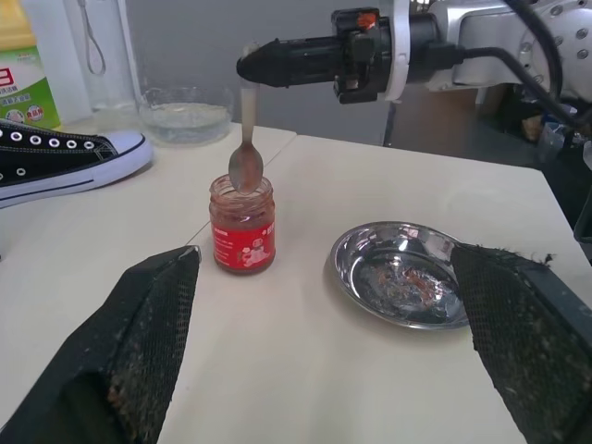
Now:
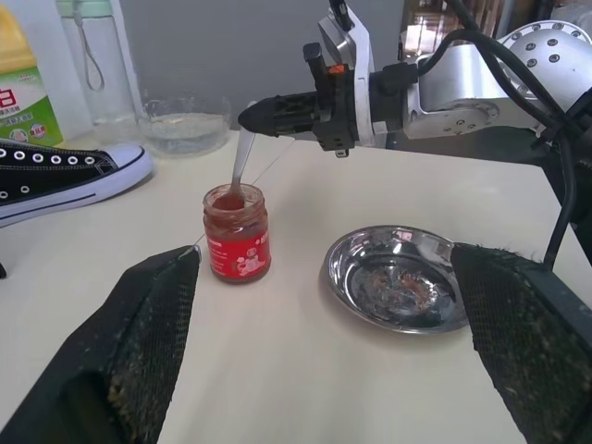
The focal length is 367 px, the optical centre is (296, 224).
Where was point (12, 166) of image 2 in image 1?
[8, 147]
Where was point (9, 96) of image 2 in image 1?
[7, 75]
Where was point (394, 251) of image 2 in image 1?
[400, 247]
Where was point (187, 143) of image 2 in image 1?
[188, 133]
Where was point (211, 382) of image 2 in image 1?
[215, 373]
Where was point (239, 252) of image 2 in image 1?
[244, 242]
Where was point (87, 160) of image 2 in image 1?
[86, 145]
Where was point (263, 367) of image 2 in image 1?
[268, 359]
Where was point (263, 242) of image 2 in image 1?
[269, 233]
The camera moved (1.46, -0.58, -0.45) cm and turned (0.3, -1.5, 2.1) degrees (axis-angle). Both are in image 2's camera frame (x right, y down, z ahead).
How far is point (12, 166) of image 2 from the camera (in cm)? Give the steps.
Same point in image 1: (8, 147)
Lens distortion: small
Corrected for the turn = (8, 147) rotated by (-0.3, 1.5, -2.1) degrees = (21, 161)
Disparity in x = 21 − 12 = 9 px, too small to triangulate
Estimated depth ≈ 40.6 cm
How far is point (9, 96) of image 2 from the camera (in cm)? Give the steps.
Same point in image 1: (7, 75)
Lens distortion: small
Corrected for the turn = (7, 75) rotated by (-0.3, 1.5, -2.1) degrees = (18, 90)
Disparity in x = 18 − 9 = 9 px, too small to triangulate
Estimated depth ≈ 45.1 cm
